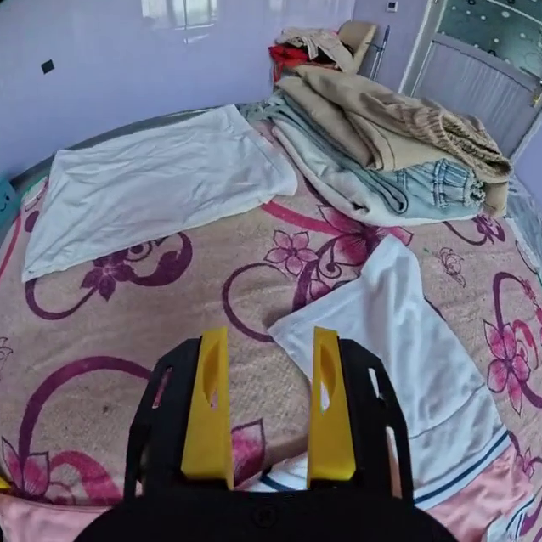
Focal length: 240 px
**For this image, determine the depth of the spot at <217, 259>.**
Approximately 11.0 in

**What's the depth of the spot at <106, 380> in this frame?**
Approximately 7.2 in

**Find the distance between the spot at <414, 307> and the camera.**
Approximately 9.9 in

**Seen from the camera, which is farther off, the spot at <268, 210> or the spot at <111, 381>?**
The spot at <268, 210>

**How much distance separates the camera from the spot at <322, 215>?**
Approximately 13.2 in

